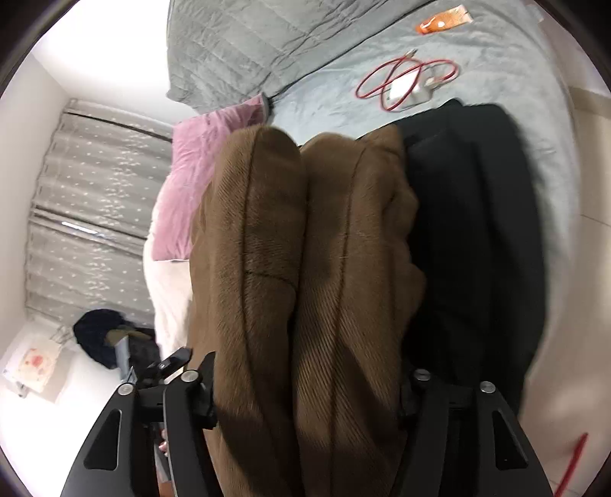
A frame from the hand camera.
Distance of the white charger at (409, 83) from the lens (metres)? 0.253
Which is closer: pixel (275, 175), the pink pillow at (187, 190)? pixel (275, 175)
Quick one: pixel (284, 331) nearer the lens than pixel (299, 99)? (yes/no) Yes.
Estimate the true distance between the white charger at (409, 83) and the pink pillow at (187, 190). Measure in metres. 0.760
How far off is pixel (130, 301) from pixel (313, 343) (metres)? 2.950
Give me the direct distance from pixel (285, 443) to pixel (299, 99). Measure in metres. 0.844
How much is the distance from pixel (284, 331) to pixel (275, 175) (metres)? 0.059
